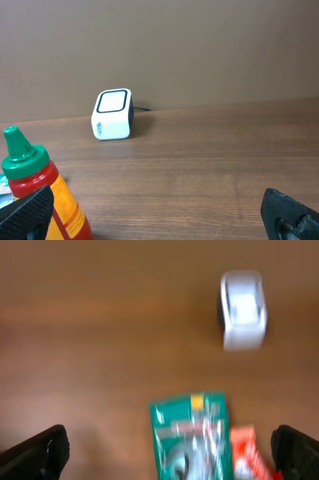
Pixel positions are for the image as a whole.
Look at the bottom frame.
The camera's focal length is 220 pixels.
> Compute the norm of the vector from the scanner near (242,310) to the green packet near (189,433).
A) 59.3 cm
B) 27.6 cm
B) 27.6 cm
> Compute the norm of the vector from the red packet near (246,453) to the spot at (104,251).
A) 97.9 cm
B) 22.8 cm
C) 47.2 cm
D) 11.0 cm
C) 47.2 cm
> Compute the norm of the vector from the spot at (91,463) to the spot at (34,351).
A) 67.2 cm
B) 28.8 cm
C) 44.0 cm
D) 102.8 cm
B) 28.8 cm
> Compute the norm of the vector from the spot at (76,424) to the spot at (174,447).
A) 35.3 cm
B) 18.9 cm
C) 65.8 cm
B) 18.9 cm
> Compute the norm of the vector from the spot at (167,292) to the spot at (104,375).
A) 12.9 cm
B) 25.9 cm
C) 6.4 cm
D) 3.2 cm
B) 25.9 cm
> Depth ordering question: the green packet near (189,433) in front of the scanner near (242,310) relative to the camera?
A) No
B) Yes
B) Yes
